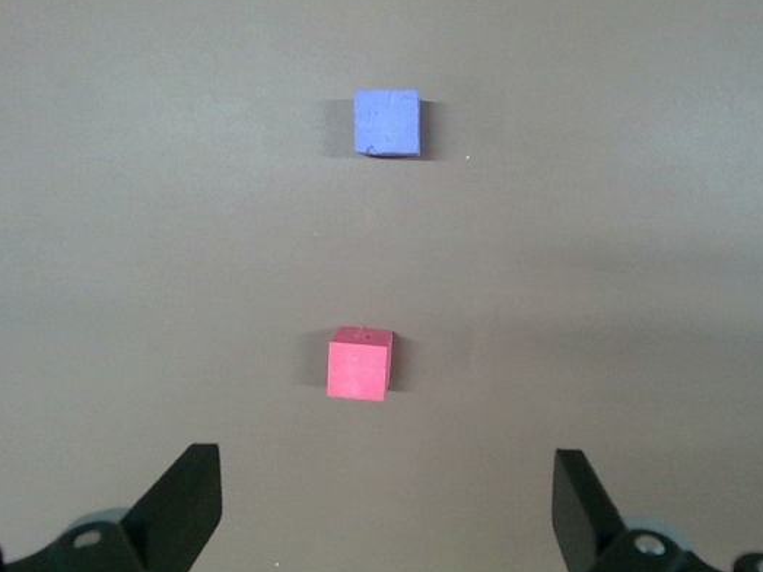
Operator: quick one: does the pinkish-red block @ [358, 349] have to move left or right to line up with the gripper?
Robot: Right.
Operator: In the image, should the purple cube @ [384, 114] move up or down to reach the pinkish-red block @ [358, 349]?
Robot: Down.
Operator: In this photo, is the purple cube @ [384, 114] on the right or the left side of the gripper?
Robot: Left.
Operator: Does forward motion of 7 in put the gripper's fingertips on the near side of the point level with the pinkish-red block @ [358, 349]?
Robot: Yes.
